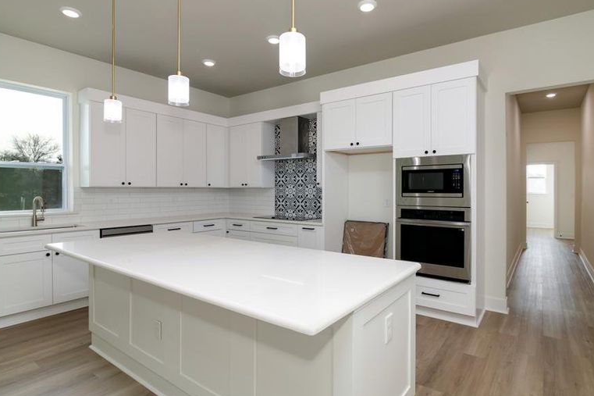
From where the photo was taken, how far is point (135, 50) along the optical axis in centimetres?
389

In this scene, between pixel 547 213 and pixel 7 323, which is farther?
pixel 547 213

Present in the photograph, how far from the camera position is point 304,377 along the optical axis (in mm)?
1401

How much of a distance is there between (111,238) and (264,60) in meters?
2.72

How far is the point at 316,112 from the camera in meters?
4.22

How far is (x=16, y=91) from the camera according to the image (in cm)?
377

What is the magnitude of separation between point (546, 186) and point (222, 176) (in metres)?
10.8

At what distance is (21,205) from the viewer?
12.4ft

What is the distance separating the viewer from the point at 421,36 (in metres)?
3.36

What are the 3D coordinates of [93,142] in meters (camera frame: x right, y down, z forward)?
(-2.35, -0.65, 3.93)

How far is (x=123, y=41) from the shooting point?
3666 millimetres

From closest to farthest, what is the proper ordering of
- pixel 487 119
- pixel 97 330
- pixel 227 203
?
pixel 97 330
pixel 487 119
pixel 227 203

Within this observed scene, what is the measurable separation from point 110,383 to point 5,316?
1810 millimetres

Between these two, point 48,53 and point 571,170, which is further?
point 571,170

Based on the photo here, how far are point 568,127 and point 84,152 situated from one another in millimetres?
8557

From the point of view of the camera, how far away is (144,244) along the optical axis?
2.49m

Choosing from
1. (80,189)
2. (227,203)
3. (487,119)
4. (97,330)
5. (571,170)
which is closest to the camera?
(97,330)

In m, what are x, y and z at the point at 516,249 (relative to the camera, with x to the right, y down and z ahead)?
(3.90, 0.91, 5.61)

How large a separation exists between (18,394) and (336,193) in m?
3.27

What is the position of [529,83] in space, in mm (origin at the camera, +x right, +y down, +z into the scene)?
(2337, -1152, 3121)

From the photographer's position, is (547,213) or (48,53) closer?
(48,53)

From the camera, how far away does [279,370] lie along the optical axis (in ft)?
4.85

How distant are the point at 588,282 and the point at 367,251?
324 cm
